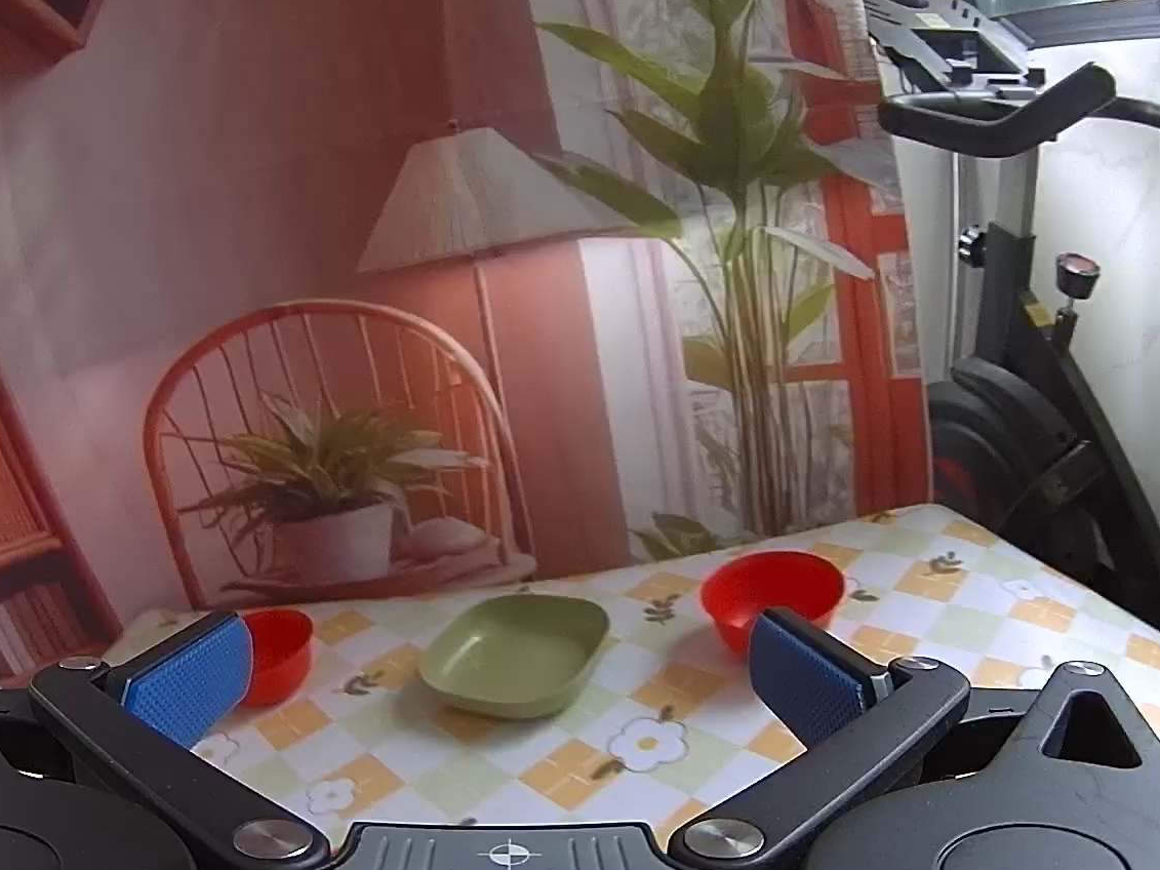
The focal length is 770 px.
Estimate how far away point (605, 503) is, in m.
0.900
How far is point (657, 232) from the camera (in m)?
0.799
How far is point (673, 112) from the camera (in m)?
0.758
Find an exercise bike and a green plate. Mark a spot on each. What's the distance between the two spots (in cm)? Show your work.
Exercise bike: at (1029, 354), depth ≈ 76.5 cm
Green plate: at (516, 651), depth ≈ 65.0 cm
Offset in the image plane ≈ 68.6 cm
Depth offset = 76.5 - 65.0 = 11.5 cm
Total distance = √(offset in the image plane² + depth offset²) = √(68.6² + 11.5²) = 69.6 cm
